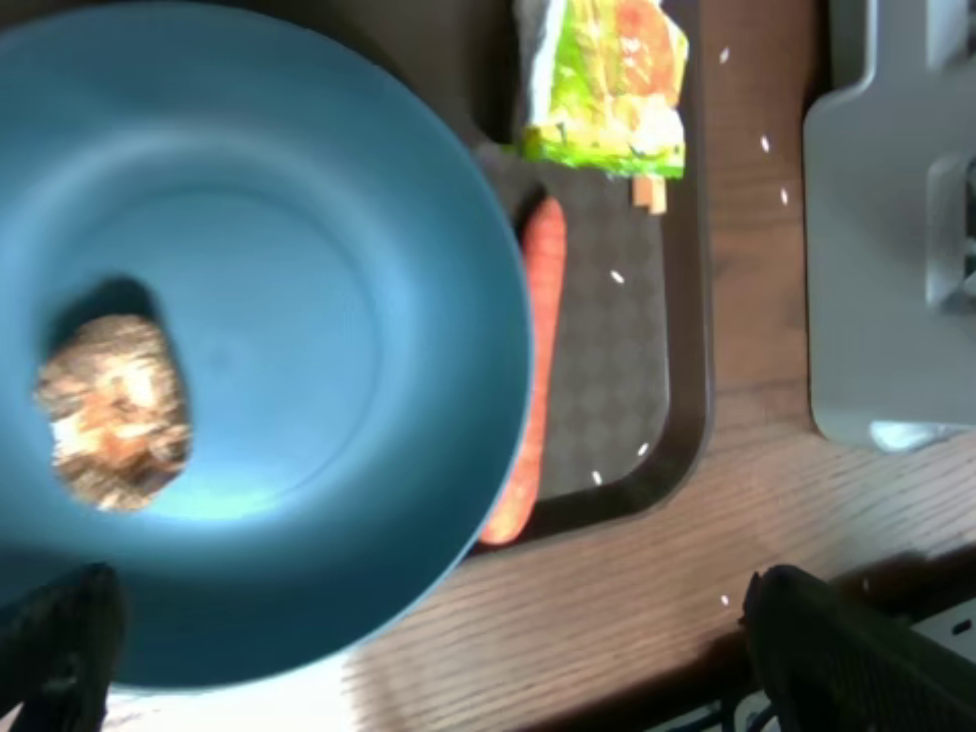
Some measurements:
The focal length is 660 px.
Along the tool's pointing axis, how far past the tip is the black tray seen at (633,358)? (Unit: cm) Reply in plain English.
The remaining forward travel before the fingers are even with the black tray seen at (633,358) is 20 cm.
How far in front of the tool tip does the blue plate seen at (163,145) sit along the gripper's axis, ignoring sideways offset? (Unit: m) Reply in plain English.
Along the tool axis, the blue plate seen at (163,145) sits beyond the tool tip by 0.16 m.
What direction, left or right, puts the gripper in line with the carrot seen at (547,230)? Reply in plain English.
To bring the tool in line with the carrot seen at (547,230), nudge it right.
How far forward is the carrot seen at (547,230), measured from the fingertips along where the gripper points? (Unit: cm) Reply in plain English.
The remaining forward travel before the fingers are even with the carrot seen at (547,230) is 19 cm.
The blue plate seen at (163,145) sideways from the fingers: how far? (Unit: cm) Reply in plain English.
The lateral move that lines the hand up with the blue plate seen at (163,145) is 9 cm to the left.
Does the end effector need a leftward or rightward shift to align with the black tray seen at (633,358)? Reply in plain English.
To line up with the black tray seen at (633,358), the gripper must shift right.
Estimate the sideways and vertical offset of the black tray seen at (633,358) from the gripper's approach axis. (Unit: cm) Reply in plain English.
The in-plane displacement from the gripper axis to the black tray seen at (633,358) amounts to 9 cm to the right and 5 cm down.
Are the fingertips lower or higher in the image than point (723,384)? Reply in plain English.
In the image, the fingertips appear lower than point (723,384).
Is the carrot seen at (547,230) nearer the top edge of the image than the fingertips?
Yes.
